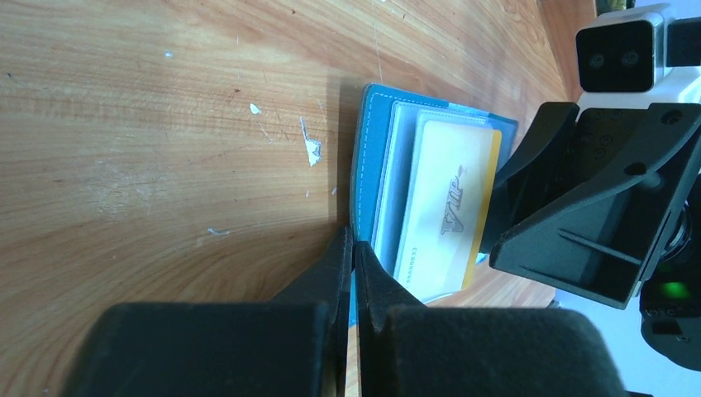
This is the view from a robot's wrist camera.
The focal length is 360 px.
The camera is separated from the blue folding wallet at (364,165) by 0.142 m.
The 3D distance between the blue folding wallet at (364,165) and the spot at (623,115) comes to 0.151 m.
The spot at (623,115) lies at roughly 0.189 m from the camera.
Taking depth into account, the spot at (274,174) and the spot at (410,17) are 0.115 m apart.
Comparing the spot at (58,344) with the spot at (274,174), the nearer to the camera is the spot at (58,344).
